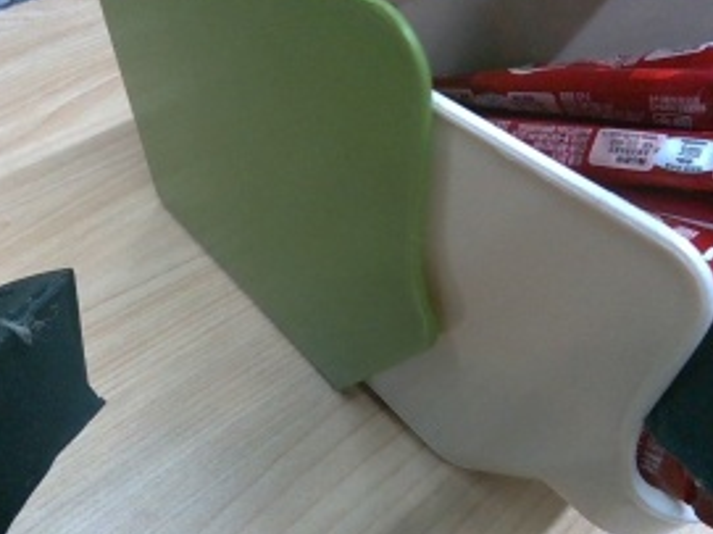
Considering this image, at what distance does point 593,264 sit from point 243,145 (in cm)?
9.8

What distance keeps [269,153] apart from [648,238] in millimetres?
90

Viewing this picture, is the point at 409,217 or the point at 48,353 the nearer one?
the point at 48,353

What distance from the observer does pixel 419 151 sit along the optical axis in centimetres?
9.6

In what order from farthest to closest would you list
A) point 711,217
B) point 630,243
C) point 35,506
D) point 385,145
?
point 35,506 > point 711,217 > point 385,145 > point 630,243

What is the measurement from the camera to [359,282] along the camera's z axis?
13.4 cm

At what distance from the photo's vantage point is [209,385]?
0.186 meters

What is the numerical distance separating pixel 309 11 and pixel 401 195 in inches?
1.42

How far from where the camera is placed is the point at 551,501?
0.551 feet

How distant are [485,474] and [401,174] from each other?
0.109 metres

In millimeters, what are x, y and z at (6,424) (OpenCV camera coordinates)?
(-43, 20, 67)

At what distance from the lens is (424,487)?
16.9cm

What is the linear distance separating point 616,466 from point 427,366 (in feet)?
0.175

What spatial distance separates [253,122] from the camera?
0.444 ft

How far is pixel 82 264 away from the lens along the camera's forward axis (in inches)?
8.49

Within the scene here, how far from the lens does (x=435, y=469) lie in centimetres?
17.2

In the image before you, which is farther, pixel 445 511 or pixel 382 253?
pixel 445 511

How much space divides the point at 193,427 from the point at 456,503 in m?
0.083

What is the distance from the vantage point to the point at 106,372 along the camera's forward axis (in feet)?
0.612

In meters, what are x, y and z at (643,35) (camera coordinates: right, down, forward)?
(0.087, -0.071, 0.184)

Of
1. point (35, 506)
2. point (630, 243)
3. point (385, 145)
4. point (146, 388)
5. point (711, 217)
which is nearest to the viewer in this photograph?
point (630, 243)

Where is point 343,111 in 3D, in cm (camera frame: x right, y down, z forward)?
(-0.3, -2.9, 10.6)

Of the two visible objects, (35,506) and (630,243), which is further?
(35,506)
